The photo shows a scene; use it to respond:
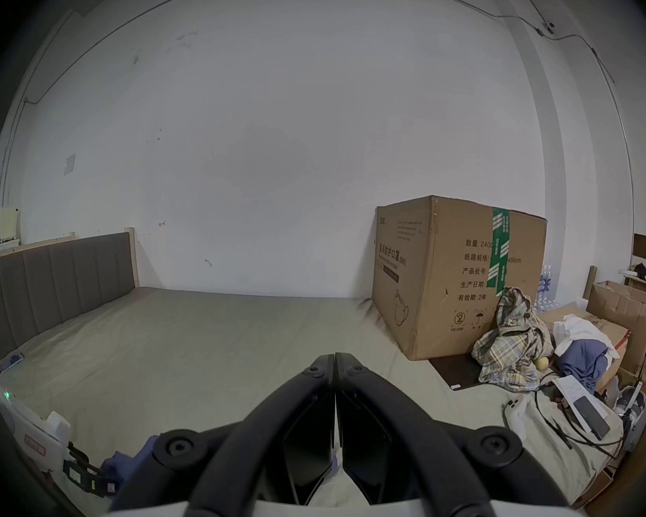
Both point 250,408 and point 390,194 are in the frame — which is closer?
point 250,408

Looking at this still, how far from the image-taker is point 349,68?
0.97 metres

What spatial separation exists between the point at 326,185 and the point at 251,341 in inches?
31.94

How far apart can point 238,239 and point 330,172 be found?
0.60 metres

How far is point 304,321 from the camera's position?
880 mm

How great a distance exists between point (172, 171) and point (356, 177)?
3.525 feet

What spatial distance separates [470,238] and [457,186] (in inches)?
29.81

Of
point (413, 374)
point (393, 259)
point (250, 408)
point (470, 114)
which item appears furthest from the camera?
point (470, 114)

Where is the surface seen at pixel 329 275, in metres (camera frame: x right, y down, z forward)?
(0.034, 0.092, 1.183)

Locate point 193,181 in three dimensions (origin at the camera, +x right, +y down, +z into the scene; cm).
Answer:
(-74.5, -43.7, 108.6)

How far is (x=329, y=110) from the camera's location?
1026 millimetres

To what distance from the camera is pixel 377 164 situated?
1080mm

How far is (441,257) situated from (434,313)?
0.17m

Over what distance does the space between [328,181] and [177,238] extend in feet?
3.04

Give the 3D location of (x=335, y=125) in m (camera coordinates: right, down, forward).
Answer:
(0.057, -0.706, 1.042)

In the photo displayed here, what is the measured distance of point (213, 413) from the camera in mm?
373

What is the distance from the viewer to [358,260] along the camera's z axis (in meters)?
1.17

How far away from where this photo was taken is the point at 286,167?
42.66 inches

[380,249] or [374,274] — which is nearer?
[380,249]

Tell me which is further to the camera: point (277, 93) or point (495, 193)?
point (495, 193)

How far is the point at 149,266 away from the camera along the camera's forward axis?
45.88 inches

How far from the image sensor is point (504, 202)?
1.10 meters

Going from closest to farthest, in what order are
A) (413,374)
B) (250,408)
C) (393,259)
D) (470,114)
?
(250,408), (413,374), (393,259), (470,114)
